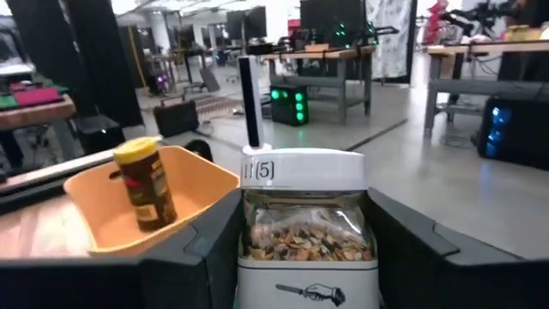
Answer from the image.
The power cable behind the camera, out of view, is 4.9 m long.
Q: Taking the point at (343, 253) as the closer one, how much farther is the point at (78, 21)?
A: 3.24 m.
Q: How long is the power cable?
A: The power cable is 4.9 m long.
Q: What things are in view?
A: A white container with a clear window, an orange bin, a yellow-capped jar, tables, and dark boxes with coloured lights are in view.
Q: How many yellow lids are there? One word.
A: One
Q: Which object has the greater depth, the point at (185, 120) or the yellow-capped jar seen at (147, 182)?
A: The point at (185, 120).
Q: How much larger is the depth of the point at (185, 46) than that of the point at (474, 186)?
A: 3.53 m.
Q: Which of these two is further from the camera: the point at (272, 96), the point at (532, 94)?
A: The point at (272, 96).
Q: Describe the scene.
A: Black gripper jaws are at a white container whose clear window shows small brown pieces inside. To the left, a jar with a yellow lid is at an orange bin. Behind them is a large workspace with a grey floor, tables, and dark equipment with green and blue lights.
